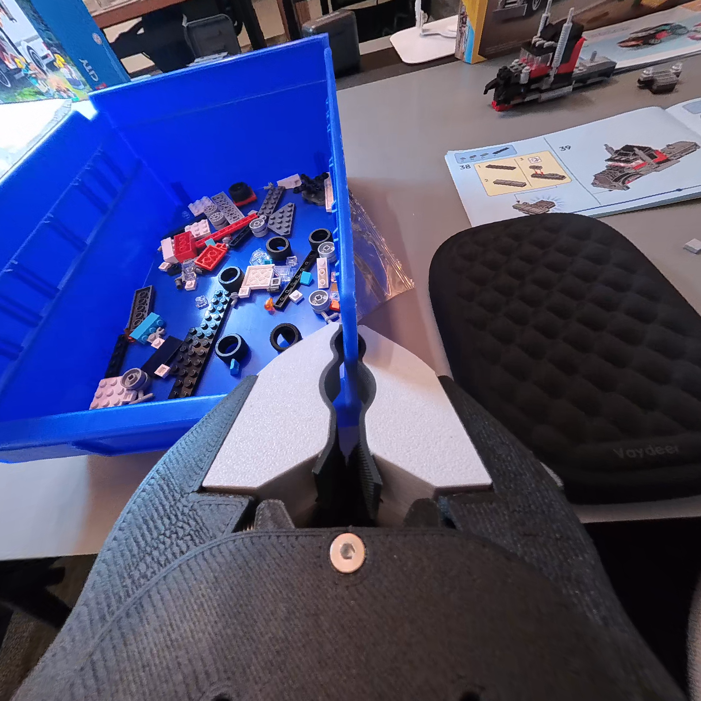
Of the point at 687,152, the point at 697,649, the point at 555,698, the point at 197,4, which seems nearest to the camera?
the point at 555,698

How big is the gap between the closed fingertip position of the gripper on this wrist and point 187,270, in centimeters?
19.4

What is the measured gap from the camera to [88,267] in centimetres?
22.3

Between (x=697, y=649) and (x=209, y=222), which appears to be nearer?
(x=697, y=649)

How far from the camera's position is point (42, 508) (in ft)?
0.590

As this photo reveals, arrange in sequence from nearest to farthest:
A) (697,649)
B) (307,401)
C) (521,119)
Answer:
(307,401)
(697,649)
(521,119)

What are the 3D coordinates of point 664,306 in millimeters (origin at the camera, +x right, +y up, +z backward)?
(167, 23, -156)

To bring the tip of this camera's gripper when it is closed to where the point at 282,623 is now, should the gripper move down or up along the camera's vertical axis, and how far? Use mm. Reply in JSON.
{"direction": "down", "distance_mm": 49}

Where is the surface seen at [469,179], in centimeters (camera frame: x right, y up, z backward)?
(11.1, 15.9, -27.3)

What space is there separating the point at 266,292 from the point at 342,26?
0.471 metres

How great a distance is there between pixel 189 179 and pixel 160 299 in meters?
0.147

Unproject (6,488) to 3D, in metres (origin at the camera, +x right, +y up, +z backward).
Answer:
(-0.224, -0.090, -0.191)

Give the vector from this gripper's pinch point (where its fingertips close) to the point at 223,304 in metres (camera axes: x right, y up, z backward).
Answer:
(-0.101, 0.027, -0.090)

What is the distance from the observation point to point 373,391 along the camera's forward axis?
9.2 cm

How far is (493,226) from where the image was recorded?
8.38 inches

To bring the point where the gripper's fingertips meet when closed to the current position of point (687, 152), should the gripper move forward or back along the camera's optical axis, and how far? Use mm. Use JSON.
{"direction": "forward", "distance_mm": 94}

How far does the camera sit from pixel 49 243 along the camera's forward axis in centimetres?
19.9

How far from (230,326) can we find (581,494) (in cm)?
23.1

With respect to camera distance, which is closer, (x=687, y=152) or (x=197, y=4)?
(x=687, y=152)

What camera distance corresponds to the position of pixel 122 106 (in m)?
0.258

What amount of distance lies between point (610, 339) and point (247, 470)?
7.22 inches

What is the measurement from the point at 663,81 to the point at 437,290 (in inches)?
13.50

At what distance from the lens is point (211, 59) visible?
0.443 m

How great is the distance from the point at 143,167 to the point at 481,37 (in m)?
0.446

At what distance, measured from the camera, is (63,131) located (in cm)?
22.1

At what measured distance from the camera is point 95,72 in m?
0.444

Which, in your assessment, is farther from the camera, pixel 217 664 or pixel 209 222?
pixel 209 222
